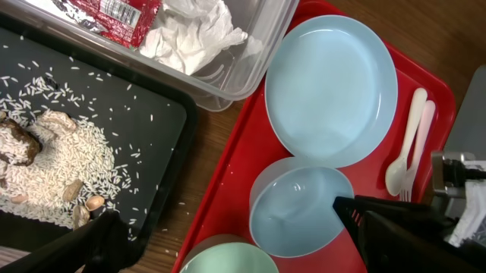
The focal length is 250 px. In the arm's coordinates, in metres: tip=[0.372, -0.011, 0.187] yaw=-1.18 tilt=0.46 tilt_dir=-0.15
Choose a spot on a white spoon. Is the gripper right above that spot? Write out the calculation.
White spoon: at (397, 167)
Where the gripper would land: (200, 155)
Gap right in the picture ≈ 0.273 m
Gap up in the picture ≈ -0.025 m
Picture right, in the arm's axes = (cos(yaw), sin(yaw)) = (cos(-1.18), sin(-1.18)) = (0.381, -0.925)
Picture up, in the arm's axes = (-sin(yaw), cos(yaw)) = (0.925, 0.381)
Move = gap right × picture right + gap up × picture up = 0.273 × (0.381, -0.925) + (-0.025) × (0.925, 0.381) = (0.081, -0.262) m
Goal = tip + move = (0.372, -0.011) + (0.081, -0.262) = (0.453, -0.273) m
Distance to move = √(0.081² + (-0.262)²) = 0.274 m
Lined up (within 0.02 m)? 0.274 ≥ 0.02, so no
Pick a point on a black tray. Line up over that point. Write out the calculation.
Black tray: at (161, 101)
Where the gripper would land: (200, 155)
Gap right in the picture ≈ -0.041 m
Gap up in the picture ≈ 0.060 m
Picture right, in the arm's axes = (cos(yaw), sin(yaw)) = (cos(-1.18), sin(-1.18)) = (0.381, -0.925)
Picture up, in the arm's axes = (-sin(yaw), cos(yaw)) = (0.925, 0.381)
Move = gap right × picture right + gap up × picture up = -0.041 × (0.381, -0.925) + 0.060 × (0.925, 0.381) = (0.040, 0.061) m
Goal = tip + move = (0.372, -0.011) + (0.040, 0.061) = (0.412, 0.050) m
Distance to move = √(0.040² + 0.061²) = 0.073 m
Lined up to begin with (within 0.02 m)? 0.073 ≥ 0.02, so no
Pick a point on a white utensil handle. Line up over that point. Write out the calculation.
White utensil handle: at (419, 98)
Where the gripper would land: (200, 155)
Gap right in the picture ≈ 0.307 m
Gap up in the picture ≈ 0.073 m
Picture right, in the arm's axes = (cos(yaw), sin(yaw)) = (cos(-1.18), sin(-1.18)) = (0.381, -0.925)
Picture up, in the arm's axes = (-sin(yaw), cos(yaw)) = (0.925, 0.381)
Move = gap right × picture right + gap up × picture up = 0.307 × (0.381, -0.925) + 0.073 × (0.925, 0.381) = (0.184, -0.256) m
Goal = tip + move = (0.372, -0.011) + (0.184, -0.256) = (0.556, -0.267) m
Distance to move = √(0.184² + (-0.256)²) = 0.315 m
Lined up to begin with (within 0.02 m)? 0.315 ≥ 0.02, so no
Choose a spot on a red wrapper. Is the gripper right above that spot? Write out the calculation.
Red wrapper: at (125, 16)
Where the gripper would land: (200, 155)
Gap right in the picture ≈ -0.070 m
Gap up in the picture ≈ 0.135 m
Picture right, in the arm's axes = (cos(yaw), sin(yaw)) = (cos(-1.18), sin(-1.18)) = (0.381, -0.925)
Picture up, in the arm's axes = (-sin(yaw), cos(yaw)) = (0.925, 0.381)
Move = gap right × picture right + gap up × picture up = -0.070 × (0.381, -0.925) + 0.135 × (0.925, 0.381) = (0.098, 0.116) m
Goal = tip + move = (0.372, -0.011) + (0.098, 0.116) = (0.470, 0.105) m
Distance to move = √(0.098² + 0.116²) = 0.152 m
Lined up (within 0.02 m)? 0.152 ≥ 0.02, so no
